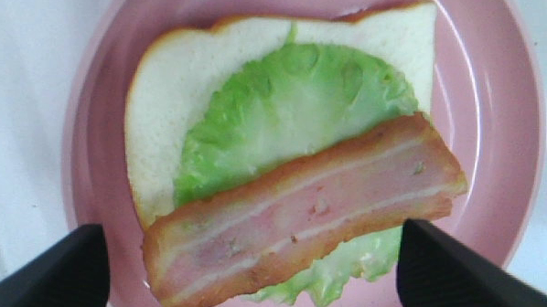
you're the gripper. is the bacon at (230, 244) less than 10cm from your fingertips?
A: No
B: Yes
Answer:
B
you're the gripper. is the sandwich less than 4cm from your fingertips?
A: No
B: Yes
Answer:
A
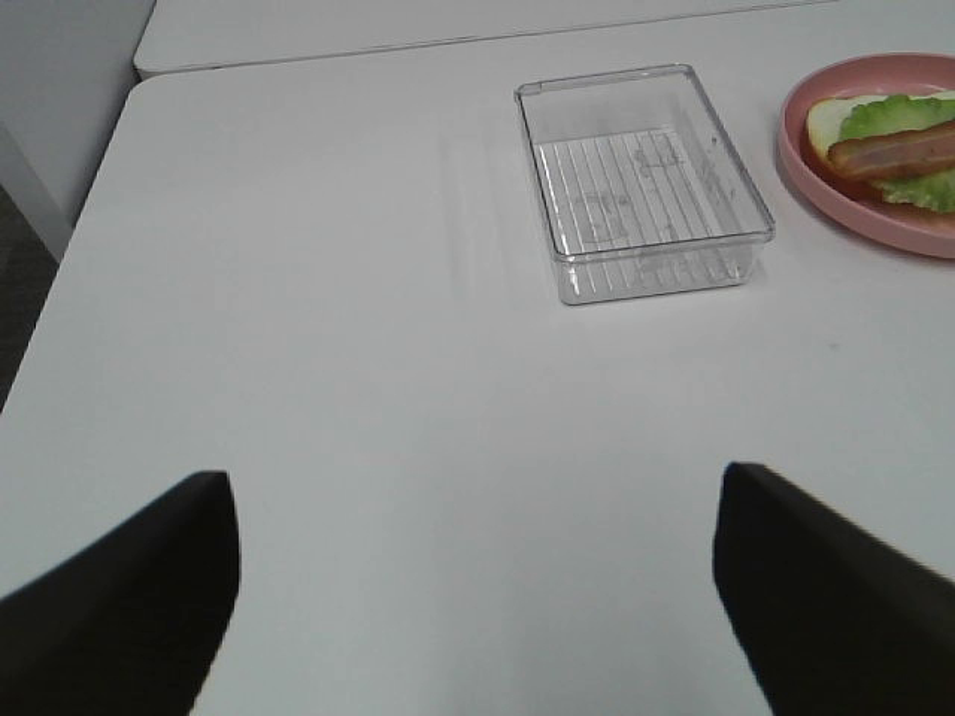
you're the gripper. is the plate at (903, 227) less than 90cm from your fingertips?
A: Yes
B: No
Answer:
A
